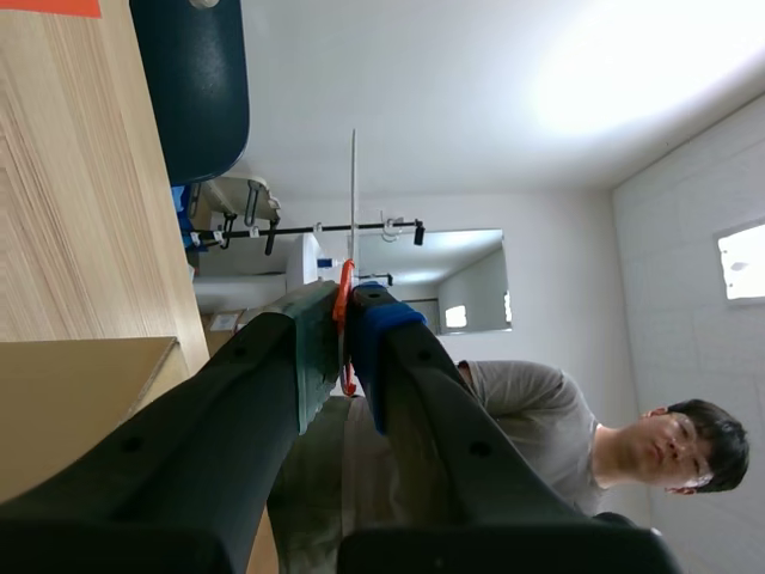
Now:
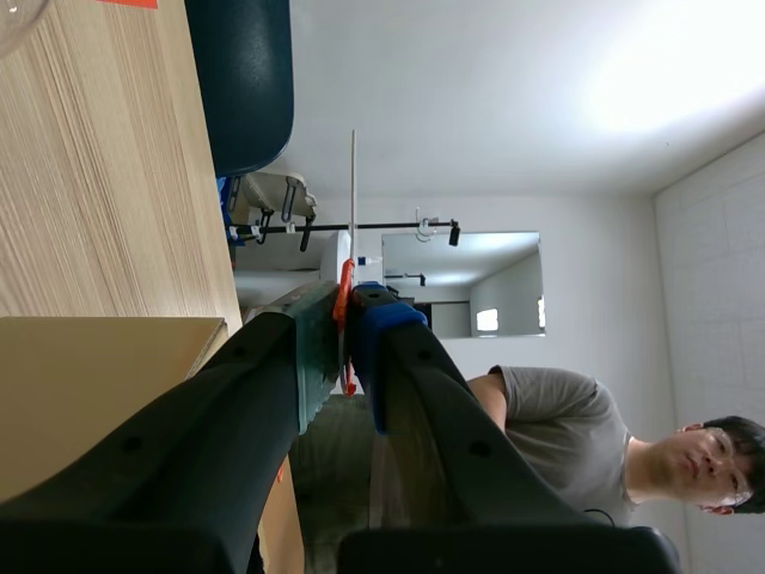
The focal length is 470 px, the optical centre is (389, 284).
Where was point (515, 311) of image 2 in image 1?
[482, 307]
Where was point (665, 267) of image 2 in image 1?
[623, 259]
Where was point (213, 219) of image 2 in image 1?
[169, 231]
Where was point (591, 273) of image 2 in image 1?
[553, 267]
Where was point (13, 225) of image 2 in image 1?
out of view
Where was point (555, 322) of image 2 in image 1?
[521, 316]
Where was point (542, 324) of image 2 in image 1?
[508, 319]
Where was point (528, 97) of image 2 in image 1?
[487, 97]
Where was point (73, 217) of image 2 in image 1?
[16, 236]
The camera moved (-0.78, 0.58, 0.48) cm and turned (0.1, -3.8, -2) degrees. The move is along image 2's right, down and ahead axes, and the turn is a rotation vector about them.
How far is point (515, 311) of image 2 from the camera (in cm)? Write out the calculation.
Match in image 1: (482, 307)
Lens distortion: small
Without the rotation = (482, 307) rotated by (-0.1, 3.8, 2) degrees = (514, 312)
Shift in x = 514 - 515 = -1 px, too small to triangulate
Depth ≈ 268.1 cm
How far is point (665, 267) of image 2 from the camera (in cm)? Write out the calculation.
Match in image 1: (623, 259)
Lens distortion: small
Without the rotation = (623, 259) rotated by (-0.1, 3.8, 2) degrees = (664, 268)
Shift in x = 664 - 665 = -1 px, too small to triangulate
Depth ≈ 239.1 cm
